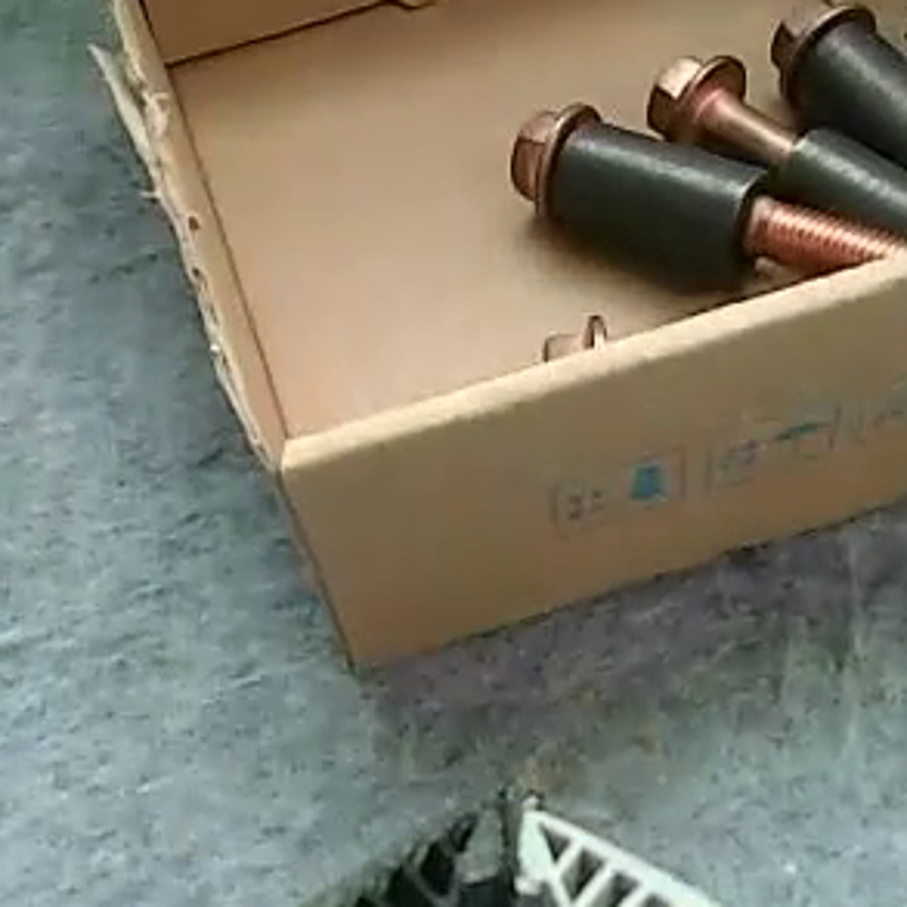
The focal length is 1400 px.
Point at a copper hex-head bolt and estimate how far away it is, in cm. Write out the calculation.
Location: (682, 208)
Endpoints: (681, 280), (726, 158)
Size in the image = sqrt((726 - 681)^2 + (280 - 158)^2) = 130 px
Physical size ≈ 2.1 cm
Depth = focal length * physical size / size in the image = 1400 * 2.1 / 130 = 22.6 cm
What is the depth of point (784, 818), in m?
0.19
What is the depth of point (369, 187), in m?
0.26
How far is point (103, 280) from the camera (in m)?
0.25
